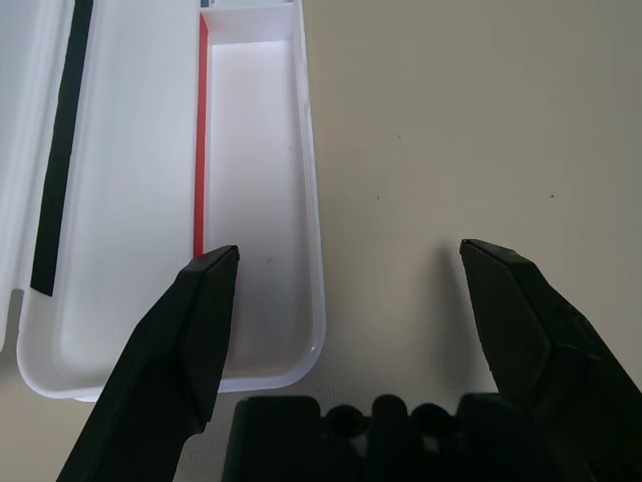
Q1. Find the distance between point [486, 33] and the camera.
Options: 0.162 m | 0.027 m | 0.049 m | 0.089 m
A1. 0.162 m

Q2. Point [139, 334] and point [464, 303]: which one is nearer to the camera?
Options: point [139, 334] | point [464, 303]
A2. point [139, 334]

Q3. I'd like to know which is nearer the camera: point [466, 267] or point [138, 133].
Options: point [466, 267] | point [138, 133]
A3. point [466, 267]

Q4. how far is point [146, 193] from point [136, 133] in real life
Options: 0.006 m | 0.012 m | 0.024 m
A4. 0.024 m

